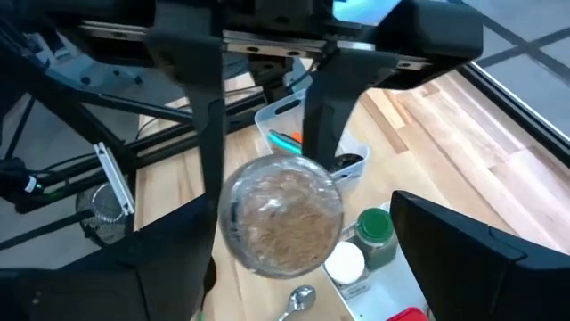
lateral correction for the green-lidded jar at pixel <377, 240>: Right.
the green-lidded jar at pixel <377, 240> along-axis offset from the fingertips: 184 millimeters.
